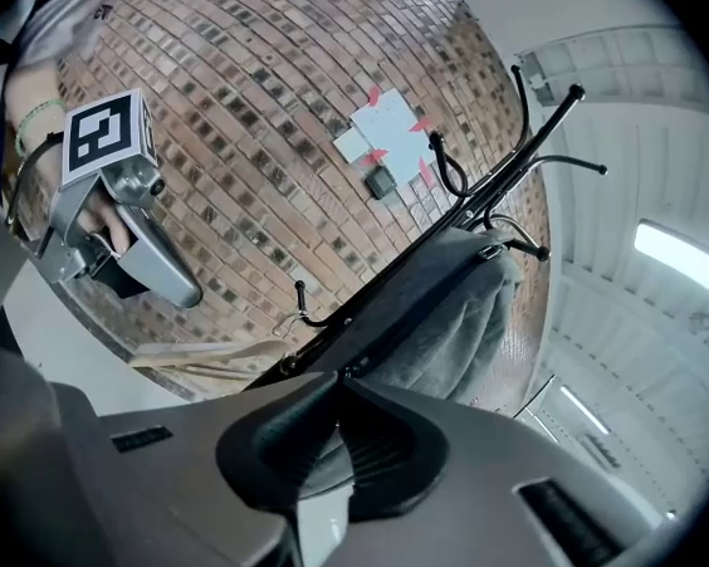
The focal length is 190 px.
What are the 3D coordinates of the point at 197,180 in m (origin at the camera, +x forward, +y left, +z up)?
(0.421, 0.467, 0.313)

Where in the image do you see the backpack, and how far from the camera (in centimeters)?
(454,311), 11.6 centimeters

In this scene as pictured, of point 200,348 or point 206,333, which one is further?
point 206,333

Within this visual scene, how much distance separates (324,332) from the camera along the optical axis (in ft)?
0.919

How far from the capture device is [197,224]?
1.552 feet

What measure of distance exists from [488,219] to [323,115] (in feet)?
1.777

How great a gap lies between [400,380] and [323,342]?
0.164 metres

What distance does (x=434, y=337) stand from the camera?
0.114 m

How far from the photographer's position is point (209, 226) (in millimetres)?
490

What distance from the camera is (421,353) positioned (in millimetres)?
113

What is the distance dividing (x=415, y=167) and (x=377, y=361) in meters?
0.692

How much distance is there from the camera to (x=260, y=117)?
1.325ft

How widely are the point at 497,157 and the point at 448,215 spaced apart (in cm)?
78.5

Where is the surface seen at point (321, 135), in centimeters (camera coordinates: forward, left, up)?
(47.8, 9.5, 44.8)

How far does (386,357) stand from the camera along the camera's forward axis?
0.119 meters

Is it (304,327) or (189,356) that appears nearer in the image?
(189,356)

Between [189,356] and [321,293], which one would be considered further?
[321,293]

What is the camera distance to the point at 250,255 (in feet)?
1.871
